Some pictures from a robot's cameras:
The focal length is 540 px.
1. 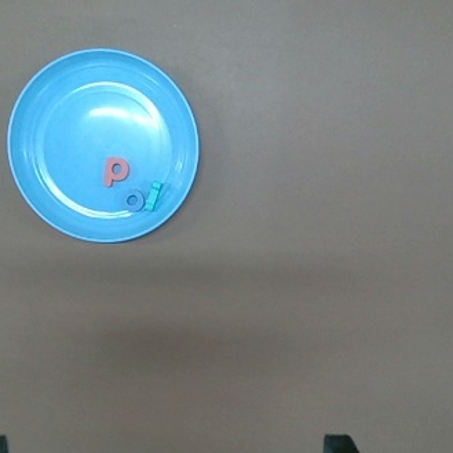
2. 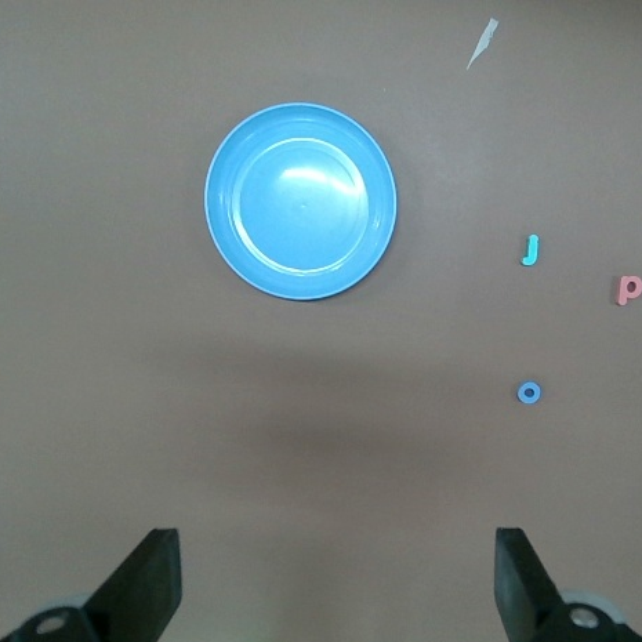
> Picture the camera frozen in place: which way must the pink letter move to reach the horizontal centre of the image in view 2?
Left
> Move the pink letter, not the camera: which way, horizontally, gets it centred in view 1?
Right
